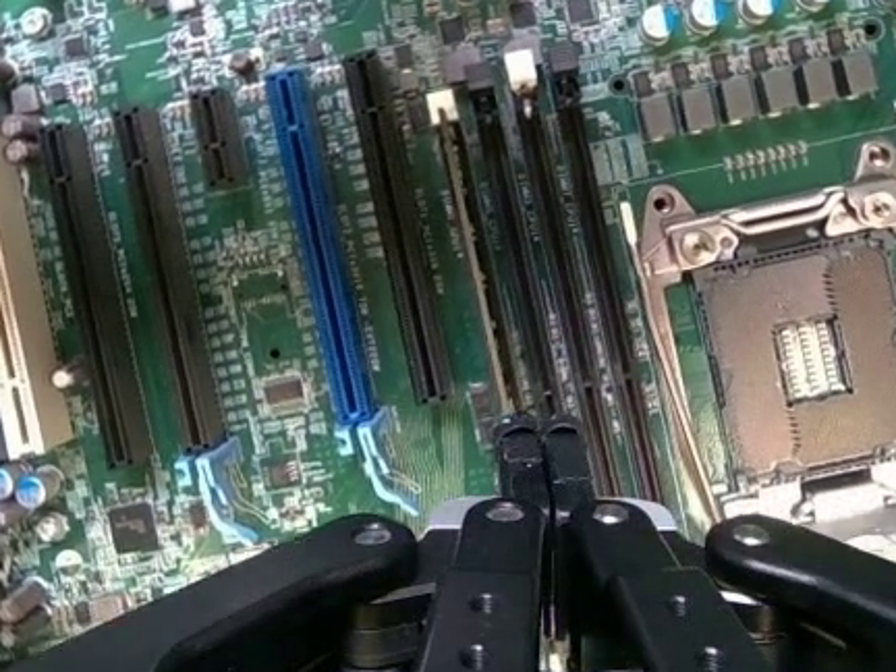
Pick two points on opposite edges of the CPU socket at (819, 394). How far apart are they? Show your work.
Physical size ~ 8.1 cm
Opposite edges: (781, 199), (844, 516)
Apparent size = sqrt((844 - 781)**2 + (516 - 199)**2) = 323 px
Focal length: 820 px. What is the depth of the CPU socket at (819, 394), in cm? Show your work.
Distance = focal length * physical size / apparent size = 820 * 8.1 / 323 = 20.6 cm
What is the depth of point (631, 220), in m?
0.211
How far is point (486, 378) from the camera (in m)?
0.212
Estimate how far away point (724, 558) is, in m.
0.100
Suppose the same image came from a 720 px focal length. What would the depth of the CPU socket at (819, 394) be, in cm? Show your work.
Distance = focal length * physical size / apparent size = 720 * 8.1 / 323 = 18.1 cm
